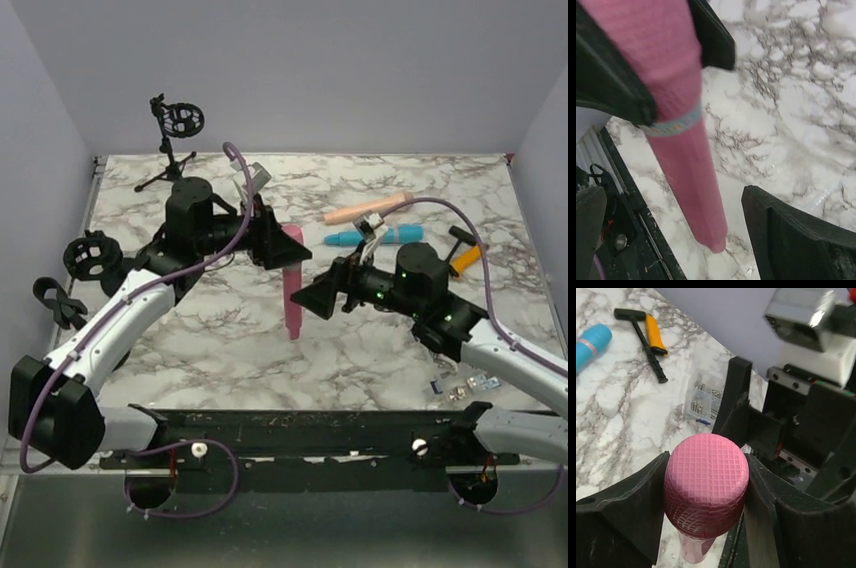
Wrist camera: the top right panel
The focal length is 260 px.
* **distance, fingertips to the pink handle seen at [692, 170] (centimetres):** 1.7
